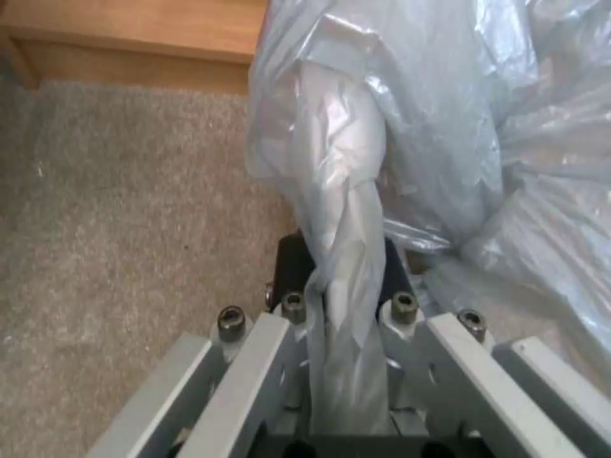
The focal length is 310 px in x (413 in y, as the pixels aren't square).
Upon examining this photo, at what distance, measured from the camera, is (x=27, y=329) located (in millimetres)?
299

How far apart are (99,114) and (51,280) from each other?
15.8cm

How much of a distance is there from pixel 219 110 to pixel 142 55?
10.0 centimetres

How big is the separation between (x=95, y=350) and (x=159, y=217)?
12.1 cm

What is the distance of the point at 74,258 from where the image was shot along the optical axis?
1.074ft

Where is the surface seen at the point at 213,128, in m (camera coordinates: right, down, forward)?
(-0.122, -0.097, 0.409)

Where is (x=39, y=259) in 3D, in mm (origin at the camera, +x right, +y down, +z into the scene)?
(-277, 26, 319)

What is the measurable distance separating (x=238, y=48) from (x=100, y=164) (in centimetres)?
19.3

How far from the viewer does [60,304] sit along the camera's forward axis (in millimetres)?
312

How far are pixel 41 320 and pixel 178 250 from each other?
0.14m

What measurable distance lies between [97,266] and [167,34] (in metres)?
0.21

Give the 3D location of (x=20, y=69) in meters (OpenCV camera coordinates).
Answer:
(-0.329, -0.135, 0.355)

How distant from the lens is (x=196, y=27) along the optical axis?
37.2 centimetres

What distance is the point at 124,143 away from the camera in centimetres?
37.6

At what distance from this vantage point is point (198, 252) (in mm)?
360

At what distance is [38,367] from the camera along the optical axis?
29.3 centimetres

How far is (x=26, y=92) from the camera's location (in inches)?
14.51

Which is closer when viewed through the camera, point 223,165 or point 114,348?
point 114,348

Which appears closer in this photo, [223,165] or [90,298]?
[90,298]

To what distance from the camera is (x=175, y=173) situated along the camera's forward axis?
0.38m
